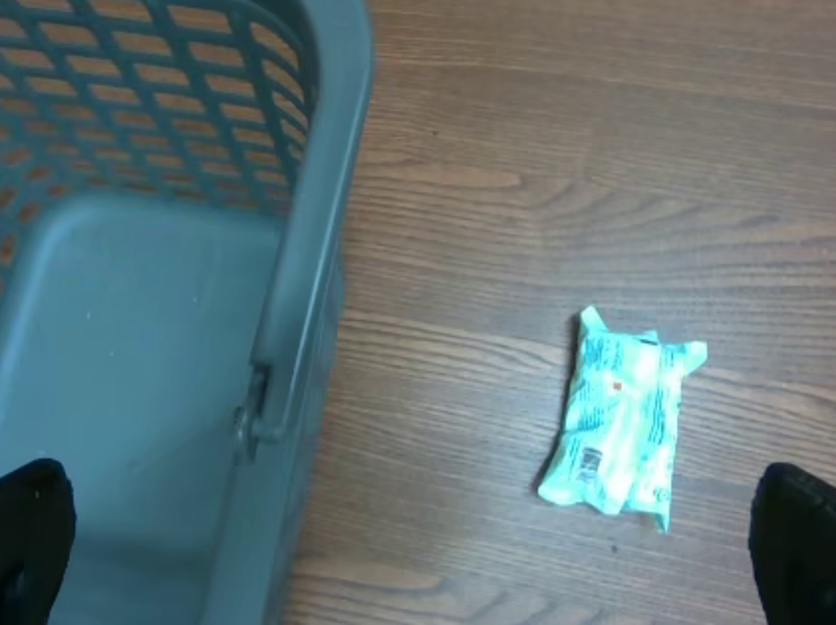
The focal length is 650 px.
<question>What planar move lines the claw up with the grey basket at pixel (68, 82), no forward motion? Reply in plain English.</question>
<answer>It needs 16.9cm to the left and 1.6cm up.</answer>
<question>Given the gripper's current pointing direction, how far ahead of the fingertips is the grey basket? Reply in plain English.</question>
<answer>25.8cm forward.</answer>
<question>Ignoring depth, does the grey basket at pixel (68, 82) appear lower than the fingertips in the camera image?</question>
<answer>No.</answer>
